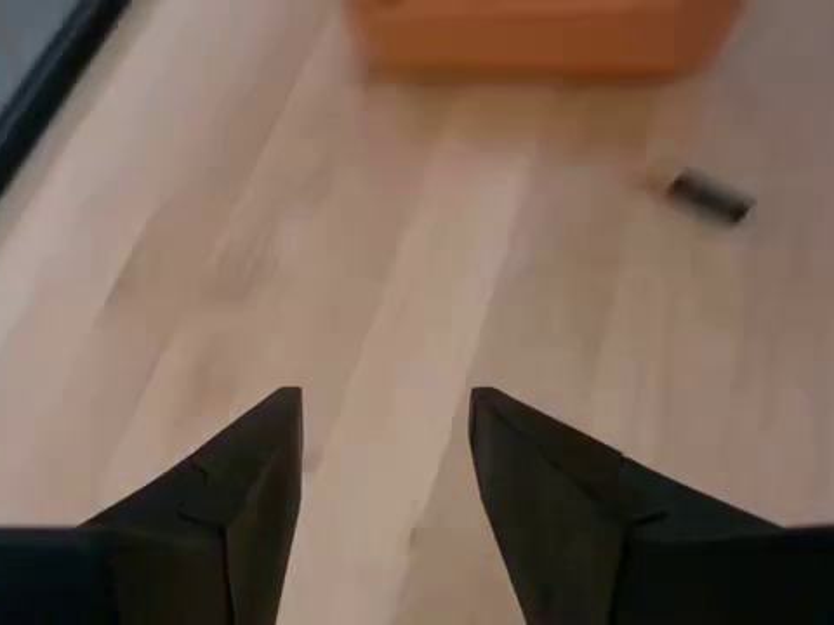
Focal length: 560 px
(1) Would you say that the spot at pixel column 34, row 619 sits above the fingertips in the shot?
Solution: No.
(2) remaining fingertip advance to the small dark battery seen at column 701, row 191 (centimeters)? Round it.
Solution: Still 15 centimeters.
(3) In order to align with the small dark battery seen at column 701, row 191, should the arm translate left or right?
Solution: I'd say right.
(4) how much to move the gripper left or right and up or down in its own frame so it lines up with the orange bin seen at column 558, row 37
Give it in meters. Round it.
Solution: The gripper should go 0.09 meters to the right and 0.09 meters up.
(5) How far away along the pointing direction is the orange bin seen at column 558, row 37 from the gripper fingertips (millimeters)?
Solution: 183 millimeters from the fingertips.
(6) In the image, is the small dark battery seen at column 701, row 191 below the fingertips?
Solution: No.
